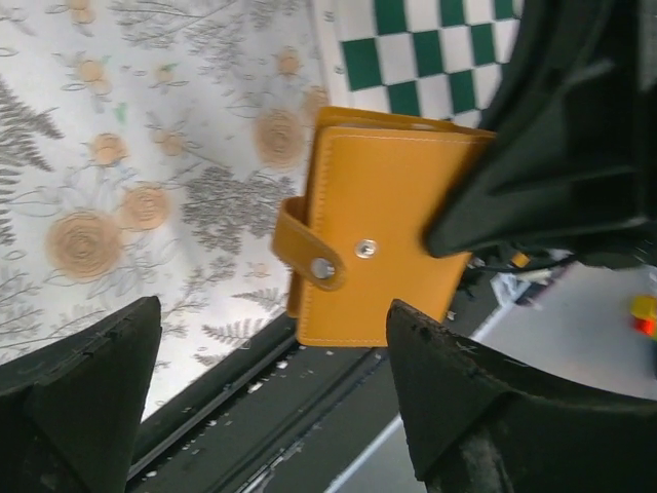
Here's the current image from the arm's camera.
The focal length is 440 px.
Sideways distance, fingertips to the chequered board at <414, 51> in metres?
right by 0.116m
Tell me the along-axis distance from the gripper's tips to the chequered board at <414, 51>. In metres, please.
approx. 0.279m
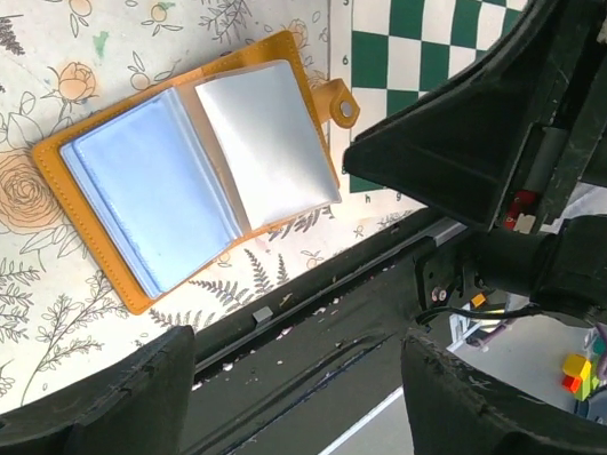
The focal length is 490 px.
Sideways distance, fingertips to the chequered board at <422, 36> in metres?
right by 0.095m
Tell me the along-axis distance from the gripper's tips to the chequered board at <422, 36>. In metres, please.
approx. 0.303m
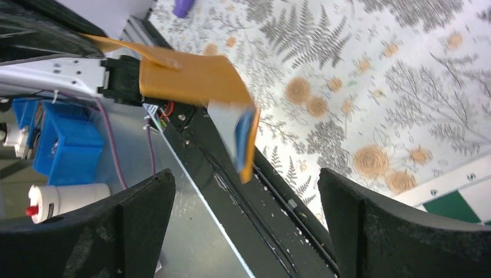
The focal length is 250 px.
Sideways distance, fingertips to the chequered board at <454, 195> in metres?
right by 0.225m
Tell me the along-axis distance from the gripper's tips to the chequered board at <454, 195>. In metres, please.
approx. 0.046m
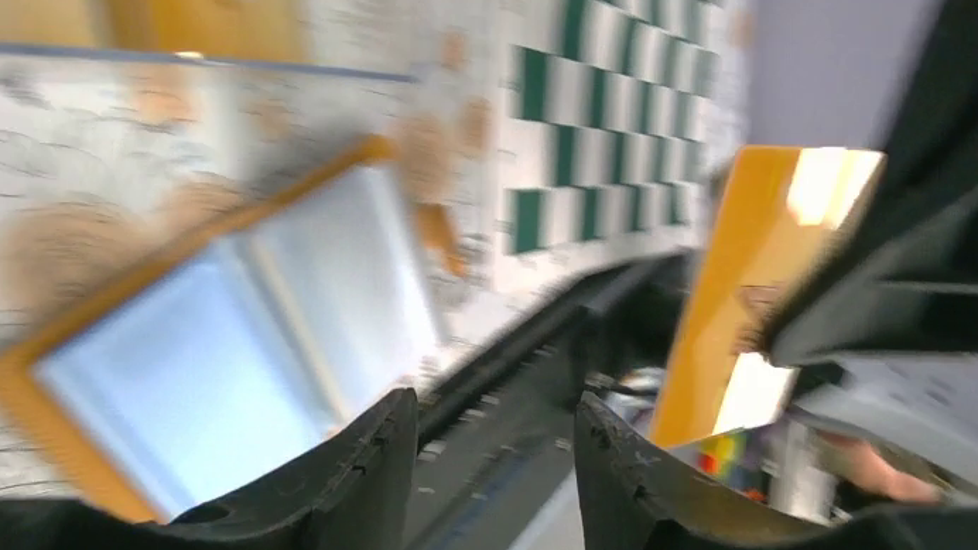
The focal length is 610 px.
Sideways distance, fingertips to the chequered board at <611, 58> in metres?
right by 0.075m
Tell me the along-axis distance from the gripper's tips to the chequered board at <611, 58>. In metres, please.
approx. 0.310m
